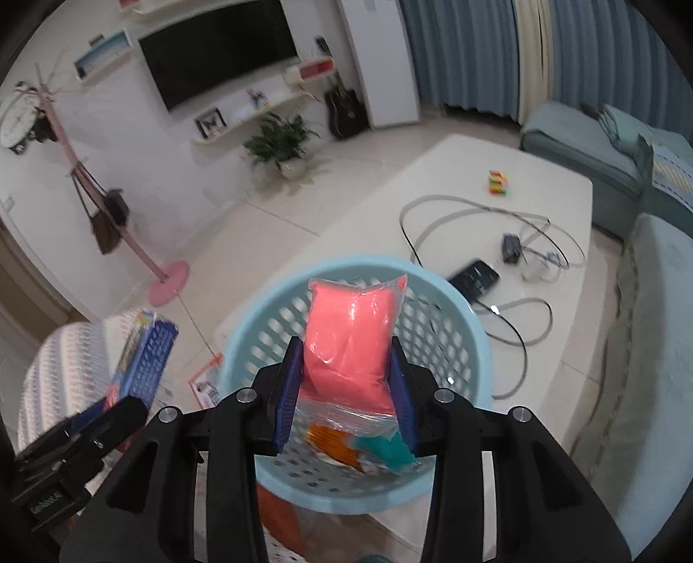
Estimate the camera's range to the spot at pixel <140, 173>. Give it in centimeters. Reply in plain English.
The range from the camera to the spot at pixel <140, 173> is 120.7 centimeters.
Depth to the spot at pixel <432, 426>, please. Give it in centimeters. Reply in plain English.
Relative to the camera, the spot at pixel <432, 426> sits at a depth of 6.5 centimeters.
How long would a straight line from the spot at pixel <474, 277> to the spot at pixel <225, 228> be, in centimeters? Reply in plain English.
The segment joining the spot at pixel <474, 277> and the spot at pixel <225, 228> has a length of 166.5 centimeters.
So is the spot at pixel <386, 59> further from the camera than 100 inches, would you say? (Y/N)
N
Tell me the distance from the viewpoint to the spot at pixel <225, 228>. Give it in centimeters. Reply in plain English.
The spot at pixel <225, 228> is at a depth of 170.7 centimeters.
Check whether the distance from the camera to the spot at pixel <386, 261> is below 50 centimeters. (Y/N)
Y
